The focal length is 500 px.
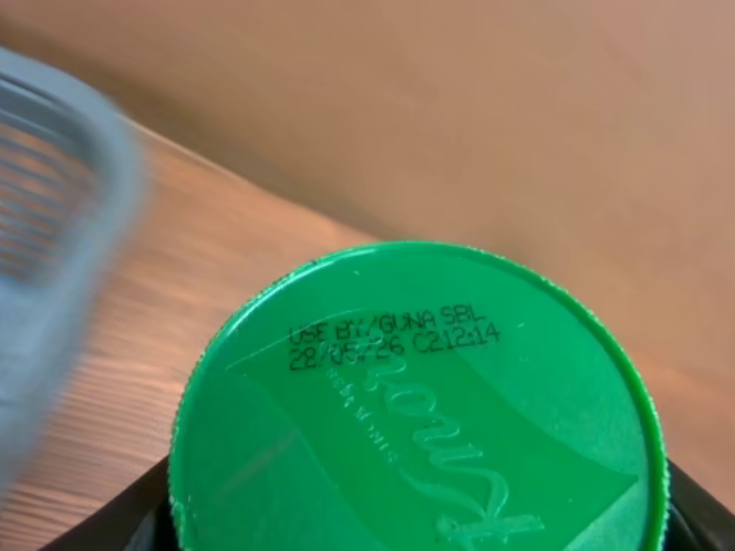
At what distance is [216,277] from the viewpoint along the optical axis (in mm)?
566

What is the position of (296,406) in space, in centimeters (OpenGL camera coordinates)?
(-1.0, -1.8, -6.8)

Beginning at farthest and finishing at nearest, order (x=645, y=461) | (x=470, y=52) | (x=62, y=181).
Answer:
(x=470, y=52)
(x=62, y=181)
(x=645, y=461)

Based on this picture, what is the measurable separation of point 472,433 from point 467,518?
0.010 metres

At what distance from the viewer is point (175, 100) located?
588 mm

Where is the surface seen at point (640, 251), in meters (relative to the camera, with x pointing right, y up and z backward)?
(0.333, 0.029, -0.585)

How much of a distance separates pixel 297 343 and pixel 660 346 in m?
0.824

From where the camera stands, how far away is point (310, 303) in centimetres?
7.8

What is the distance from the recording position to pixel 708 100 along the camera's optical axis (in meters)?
0.416

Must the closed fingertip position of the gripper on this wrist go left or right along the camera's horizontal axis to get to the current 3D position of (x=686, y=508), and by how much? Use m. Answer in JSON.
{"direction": "right", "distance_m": 0.034}

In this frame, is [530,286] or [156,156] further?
[156,156]

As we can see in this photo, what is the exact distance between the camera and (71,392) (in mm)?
467

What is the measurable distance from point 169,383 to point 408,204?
0.338 metres

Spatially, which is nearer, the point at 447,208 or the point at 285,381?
the point at 285,381

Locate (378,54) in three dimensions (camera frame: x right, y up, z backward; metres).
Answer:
(0.011, 0.208, -0.466)

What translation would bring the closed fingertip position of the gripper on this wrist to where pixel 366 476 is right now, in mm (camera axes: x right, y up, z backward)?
(-5, 8, 32)

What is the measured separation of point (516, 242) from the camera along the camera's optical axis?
0.629 metres

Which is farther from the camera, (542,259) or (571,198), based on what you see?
(542,259)

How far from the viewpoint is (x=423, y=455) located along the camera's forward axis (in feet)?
0.211

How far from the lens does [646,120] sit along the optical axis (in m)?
0.447

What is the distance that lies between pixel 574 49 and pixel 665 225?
0.811 ft

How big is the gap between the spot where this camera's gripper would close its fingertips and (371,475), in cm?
3.3

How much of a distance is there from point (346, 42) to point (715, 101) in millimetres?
335

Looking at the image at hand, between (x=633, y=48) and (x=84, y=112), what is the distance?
40.7 cm

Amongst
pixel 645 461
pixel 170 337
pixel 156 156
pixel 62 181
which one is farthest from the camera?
pixel 156 156

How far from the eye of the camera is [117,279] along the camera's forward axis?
527 mm

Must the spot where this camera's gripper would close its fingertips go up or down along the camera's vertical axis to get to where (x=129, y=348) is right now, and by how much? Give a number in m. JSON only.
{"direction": "down", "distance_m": 0.038}
